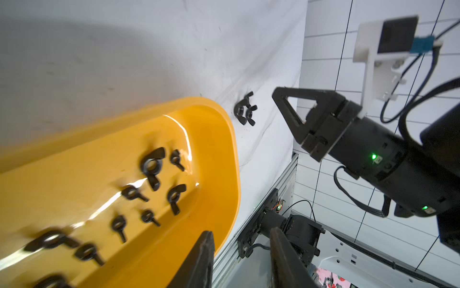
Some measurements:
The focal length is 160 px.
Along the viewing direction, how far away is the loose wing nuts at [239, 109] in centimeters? 26.7
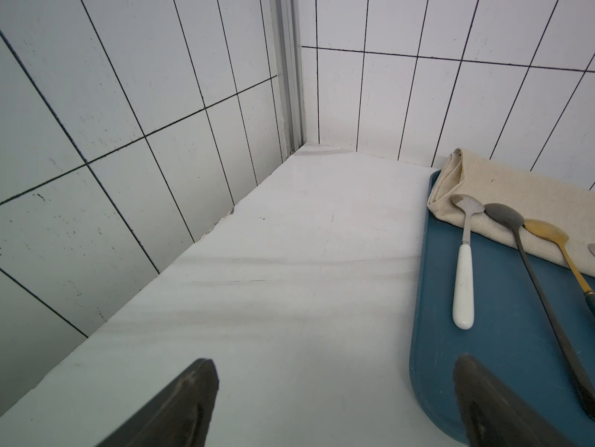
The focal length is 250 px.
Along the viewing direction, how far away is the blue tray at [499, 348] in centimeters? 19.3
